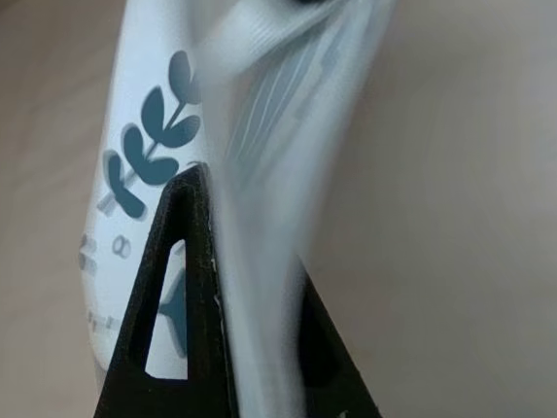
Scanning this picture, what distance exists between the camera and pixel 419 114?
0.629 ft

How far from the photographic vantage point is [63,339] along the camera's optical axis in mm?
236

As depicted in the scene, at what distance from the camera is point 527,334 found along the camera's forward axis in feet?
0.512

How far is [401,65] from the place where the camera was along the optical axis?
201 mm

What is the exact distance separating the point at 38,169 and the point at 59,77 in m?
0.053

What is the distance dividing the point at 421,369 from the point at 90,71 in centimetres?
21.1

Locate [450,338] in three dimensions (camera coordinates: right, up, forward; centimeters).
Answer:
(4.0, -3.2, 16.3)

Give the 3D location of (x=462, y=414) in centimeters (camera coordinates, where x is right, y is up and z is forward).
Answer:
(4.1, -4.8, 15.6)

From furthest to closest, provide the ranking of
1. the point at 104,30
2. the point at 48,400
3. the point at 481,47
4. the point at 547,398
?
1. the point at 104,30
2. the point at 48,400
3. the point at 481,47
4. the point at 547,398

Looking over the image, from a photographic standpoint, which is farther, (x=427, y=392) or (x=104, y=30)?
(x=104, y=30)

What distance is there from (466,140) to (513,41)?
0.031 meters

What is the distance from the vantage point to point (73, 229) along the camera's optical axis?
0.259 m

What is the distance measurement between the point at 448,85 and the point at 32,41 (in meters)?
0.246

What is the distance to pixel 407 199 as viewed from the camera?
18.3cm

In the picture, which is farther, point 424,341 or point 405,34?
point 405,34

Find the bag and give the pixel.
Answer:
(157, 93)

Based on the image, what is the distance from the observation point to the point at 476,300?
0.164 m

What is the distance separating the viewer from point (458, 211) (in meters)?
0.175
